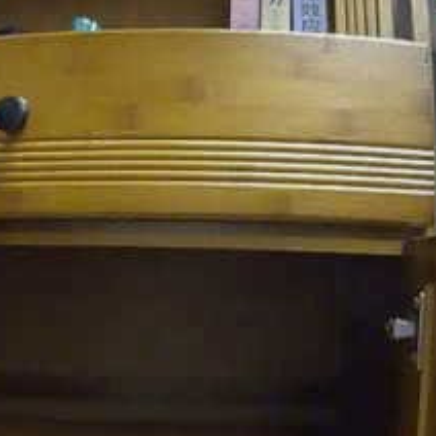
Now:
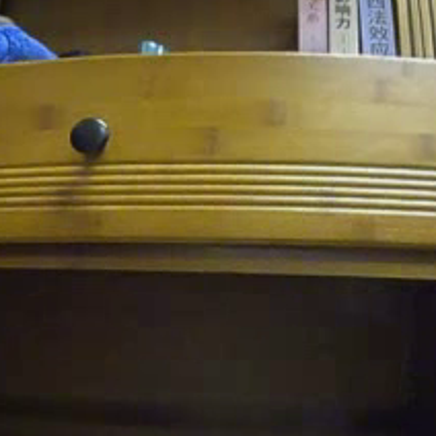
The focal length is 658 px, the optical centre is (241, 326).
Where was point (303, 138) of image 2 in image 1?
[222, 114]
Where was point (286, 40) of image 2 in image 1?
[219, 17]
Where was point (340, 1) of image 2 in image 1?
out of view
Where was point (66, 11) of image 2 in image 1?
out of view
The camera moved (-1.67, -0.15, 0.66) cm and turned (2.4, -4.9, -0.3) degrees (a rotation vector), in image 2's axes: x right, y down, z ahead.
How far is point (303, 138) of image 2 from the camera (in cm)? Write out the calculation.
In image 1: (222, 114)
Lens distortion: too large to triangulate
Estimated depth ≈ 41.4 cm
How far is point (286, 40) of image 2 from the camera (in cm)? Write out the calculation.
In image 1: (219, 17)
Lens distortion: too large to triangulate
Estimated depth ≈ 79.2 cm
